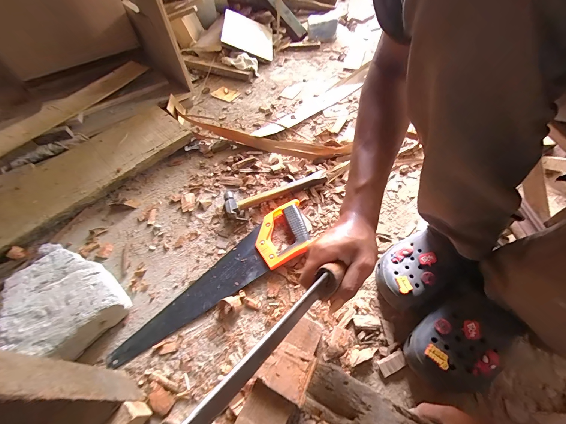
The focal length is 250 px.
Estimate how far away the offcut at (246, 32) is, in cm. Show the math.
Edges: (222, 25), (272, 46)
Actual span across the line of sight ≈ 22.6 cm
Span in pixels = √((272 − 222)² + (46 − 25)²) = 54 px
Depth = focal length × actual span ÷ span in pixels = 250 × 22.6 ÷ 54 = 104.6 cm
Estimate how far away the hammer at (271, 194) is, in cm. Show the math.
Edges: (224, 202), (326, 179)
Actual span across the line of sight ≈ 25.4 cm
Span in pixels = √((326 − 224)² + (202 − 179)²) = 105 px
Depth = focal length × actual span ÷ span in pixels = 250 × 25.4 ÷ 105 = 60.5 cm
